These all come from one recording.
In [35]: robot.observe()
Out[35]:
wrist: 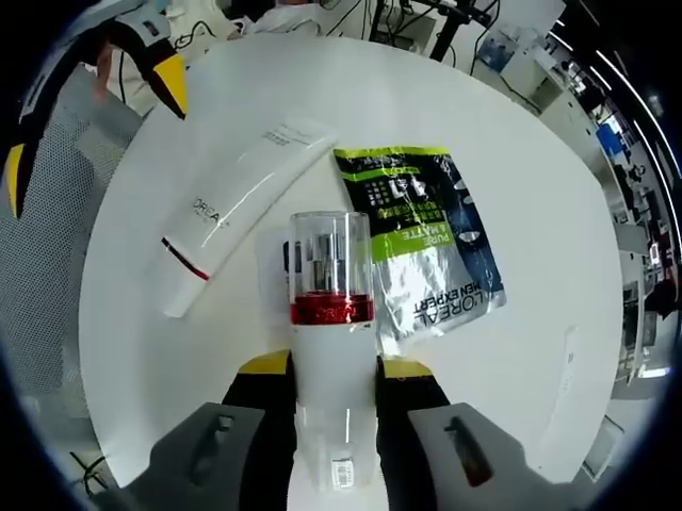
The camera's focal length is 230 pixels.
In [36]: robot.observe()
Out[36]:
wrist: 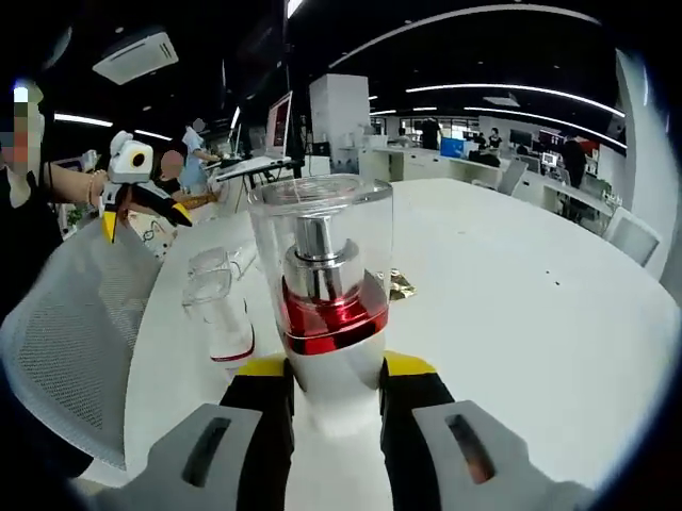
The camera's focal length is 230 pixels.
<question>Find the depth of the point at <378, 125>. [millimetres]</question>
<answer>Somewhere near 5022 millimetres.</answer>
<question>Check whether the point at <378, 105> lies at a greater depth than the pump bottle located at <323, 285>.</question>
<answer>yep</answer>
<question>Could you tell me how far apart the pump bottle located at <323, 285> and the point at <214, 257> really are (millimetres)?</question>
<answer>About 93 millimetres, straight-line.</answer>
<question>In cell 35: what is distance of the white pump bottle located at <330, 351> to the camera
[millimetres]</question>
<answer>The white pump bottle located at <330, 351> sits about 87 millimetres away.</answer>
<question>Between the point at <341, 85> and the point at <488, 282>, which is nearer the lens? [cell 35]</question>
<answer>The point at <488, 282> sits closer.</answer>
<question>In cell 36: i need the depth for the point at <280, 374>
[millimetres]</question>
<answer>That's 84 millimetres.</answer>
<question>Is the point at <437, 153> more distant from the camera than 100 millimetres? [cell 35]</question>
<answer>yep</answer>
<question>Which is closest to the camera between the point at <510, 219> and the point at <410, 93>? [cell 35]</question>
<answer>The point at <510, 219>, by the look of it.</answer>
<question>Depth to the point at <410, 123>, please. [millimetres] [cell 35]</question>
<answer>196 millimetres.</answer>
